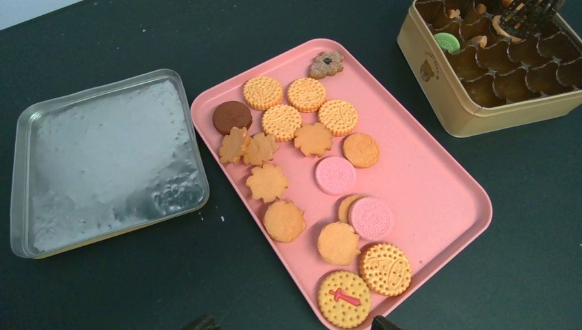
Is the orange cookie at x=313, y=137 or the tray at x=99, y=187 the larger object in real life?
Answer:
tray
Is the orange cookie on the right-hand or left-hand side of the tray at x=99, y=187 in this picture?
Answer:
right
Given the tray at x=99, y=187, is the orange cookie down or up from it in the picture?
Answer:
up
